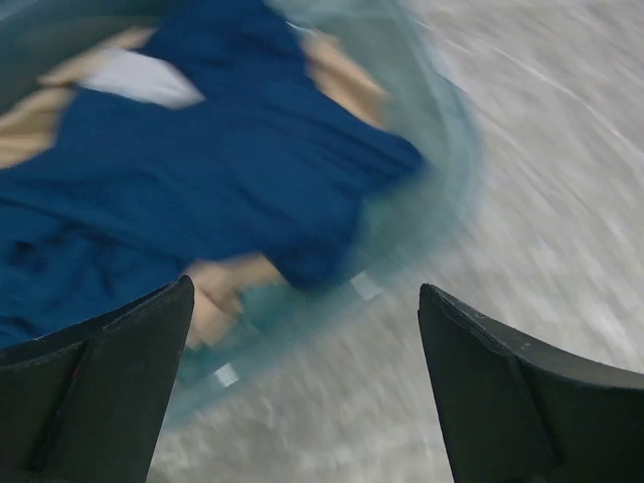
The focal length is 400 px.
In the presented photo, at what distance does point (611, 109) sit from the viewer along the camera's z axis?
1.169 ft

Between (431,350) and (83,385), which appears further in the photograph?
(431,350)

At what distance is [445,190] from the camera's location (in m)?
0.336

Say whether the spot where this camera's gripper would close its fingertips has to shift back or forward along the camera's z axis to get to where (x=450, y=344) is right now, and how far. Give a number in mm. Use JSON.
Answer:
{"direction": "back", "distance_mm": 36}

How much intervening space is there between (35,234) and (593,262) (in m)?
0.432

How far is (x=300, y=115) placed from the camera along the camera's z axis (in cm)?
22.9

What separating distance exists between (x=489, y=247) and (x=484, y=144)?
8.9 cm

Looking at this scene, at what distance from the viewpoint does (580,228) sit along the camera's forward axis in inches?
13.97

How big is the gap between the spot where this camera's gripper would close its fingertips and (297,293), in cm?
17.3

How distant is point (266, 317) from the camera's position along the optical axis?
31.7 centimetres

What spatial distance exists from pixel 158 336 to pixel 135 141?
14.0 centimetres

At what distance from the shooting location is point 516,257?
0.347 m

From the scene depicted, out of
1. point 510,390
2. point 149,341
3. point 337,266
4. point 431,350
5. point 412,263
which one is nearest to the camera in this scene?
point 510,390

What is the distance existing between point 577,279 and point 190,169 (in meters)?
0.344

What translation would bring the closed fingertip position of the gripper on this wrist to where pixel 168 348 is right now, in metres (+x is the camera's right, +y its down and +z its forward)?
(-0.043, 0.016, -0.024)

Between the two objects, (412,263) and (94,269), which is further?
(412,263)

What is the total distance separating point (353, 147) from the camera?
0.239 m

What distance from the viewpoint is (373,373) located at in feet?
1.087

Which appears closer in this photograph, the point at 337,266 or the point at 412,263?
the point at 337,266

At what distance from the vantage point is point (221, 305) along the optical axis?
10.76 inches

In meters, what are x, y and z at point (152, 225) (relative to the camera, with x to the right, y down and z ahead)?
(-0.095, -0.010, 0.223)

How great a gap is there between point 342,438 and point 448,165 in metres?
0.248

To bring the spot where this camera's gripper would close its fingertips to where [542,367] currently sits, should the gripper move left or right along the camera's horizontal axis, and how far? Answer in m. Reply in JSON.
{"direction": "right", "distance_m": 0.048}

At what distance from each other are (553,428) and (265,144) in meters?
0.199

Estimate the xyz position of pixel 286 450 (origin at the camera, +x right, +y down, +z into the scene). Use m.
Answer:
(-0.028, 0.170, 0.322)

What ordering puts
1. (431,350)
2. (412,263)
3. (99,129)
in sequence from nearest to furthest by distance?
(431,350) < (99,129) < (412,263)

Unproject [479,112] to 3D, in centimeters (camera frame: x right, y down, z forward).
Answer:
(13.8, -11.4, 33.9)
